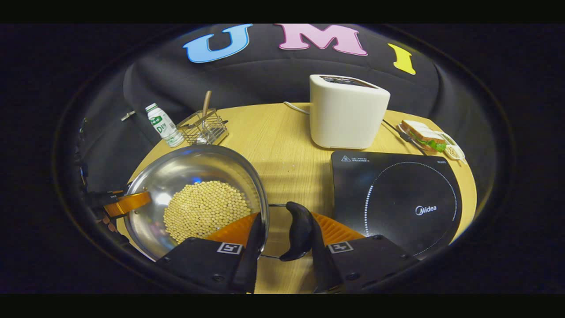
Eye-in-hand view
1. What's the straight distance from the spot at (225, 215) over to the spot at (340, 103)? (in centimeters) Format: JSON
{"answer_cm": 26.2}
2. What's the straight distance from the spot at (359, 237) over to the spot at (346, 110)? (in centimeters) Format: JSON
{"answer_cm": 19.9}
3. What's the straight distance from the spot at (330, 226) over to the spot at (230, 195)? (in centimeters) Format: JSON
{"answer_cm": 15.6}
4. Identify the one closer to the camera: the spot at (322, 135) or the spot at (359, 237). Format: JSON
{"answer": "spot at (359, 237)"}
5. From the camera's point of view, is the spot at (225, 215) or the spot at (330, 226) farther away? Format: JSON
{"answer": "spot at (225, 215)"}
